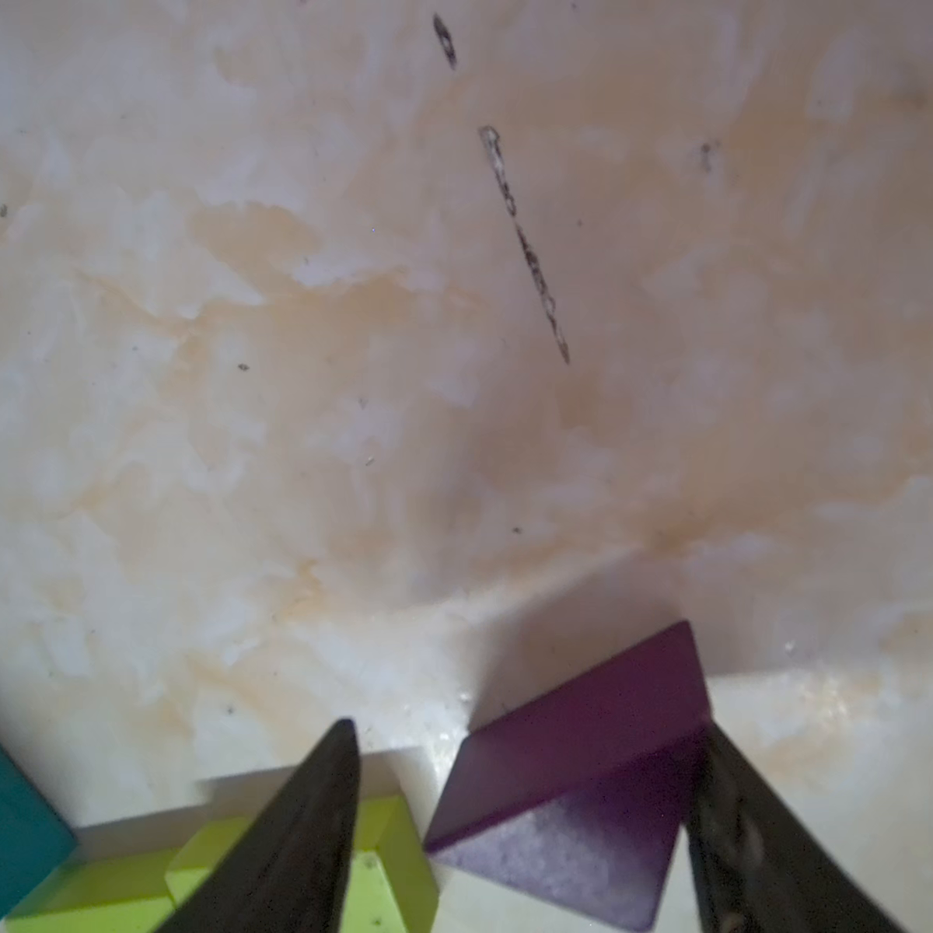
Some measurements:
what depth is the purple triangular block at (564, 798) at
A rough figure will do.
0.09m
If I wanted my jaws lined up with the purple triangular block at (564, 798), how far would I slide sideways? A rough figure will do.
Right 0.01m
